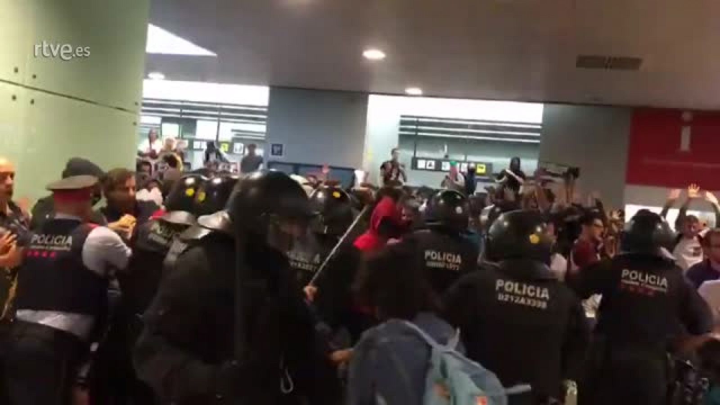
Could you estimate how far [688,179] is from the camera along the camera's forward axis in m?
13.5

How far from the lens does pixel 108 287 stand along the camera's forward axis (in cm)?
386

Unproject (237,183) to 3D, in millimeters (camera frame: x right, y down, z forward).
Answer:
(-384, -60, 2361)

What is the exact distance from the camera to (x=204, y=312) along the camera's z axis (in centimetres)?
206

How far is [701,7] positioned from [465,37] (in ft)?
8.47

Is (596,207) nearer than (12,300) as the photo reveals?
No

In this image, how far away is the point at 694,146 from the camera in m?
13.4

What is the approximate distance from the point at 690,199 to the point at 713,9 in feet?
6.42

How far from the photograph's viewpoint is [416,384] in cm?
256

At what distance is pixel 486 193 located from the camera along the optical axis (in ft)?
31.2

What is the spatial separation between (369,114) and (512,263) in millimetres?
11552

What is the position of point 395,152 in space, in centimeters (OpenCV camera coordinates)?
(66, -94, 1411)

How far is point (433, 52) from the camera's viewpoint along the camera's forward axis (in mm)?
9438

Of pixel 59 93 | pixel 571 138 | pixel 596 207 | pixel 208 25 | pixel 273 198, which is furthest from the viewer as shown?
pixel 571 138

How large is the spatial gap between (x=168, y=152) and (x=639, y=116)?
8.39 m

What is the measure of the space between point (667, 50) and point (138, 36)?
5.67 meters

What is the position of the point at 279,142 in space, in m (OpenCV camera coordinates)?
(-1.59, -1.18, 14.80)

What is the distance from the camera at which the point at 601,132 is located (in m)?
13.7

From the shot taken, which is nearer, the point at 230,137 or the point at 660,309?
the point at 660,309

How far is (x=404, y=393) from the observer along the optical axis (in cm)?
254

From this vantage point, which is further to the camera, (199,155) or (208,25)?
(199,155)

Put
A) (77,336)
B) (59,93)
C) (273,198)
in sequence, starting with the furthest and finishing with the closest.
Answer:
(59,93) > (77,336) > (273,198)

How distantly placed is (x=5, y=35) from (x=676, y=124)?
1186 centimetres
